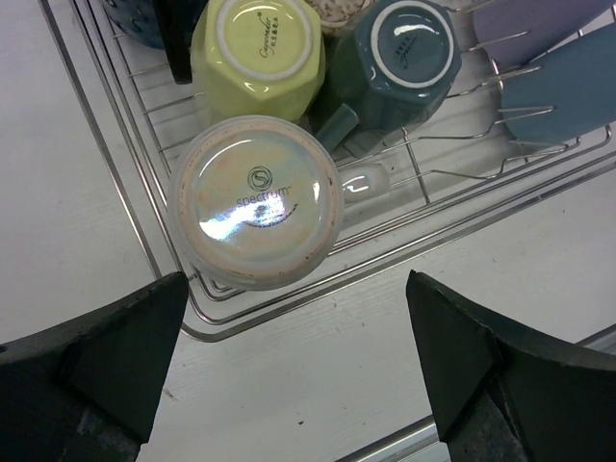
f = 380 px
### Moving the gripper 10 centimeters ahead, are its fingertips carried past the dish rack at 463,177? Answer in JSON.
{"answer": false}

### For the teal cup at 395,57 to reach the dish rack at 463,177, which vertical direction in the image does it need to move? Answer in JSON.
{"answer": "down"}

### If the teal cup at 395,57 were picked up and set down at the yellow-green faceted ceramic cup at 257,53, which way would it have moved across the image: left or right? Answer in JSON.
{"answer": "left"}

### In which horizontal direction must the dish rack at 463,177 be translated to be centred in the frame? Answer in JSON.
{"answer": "left"}

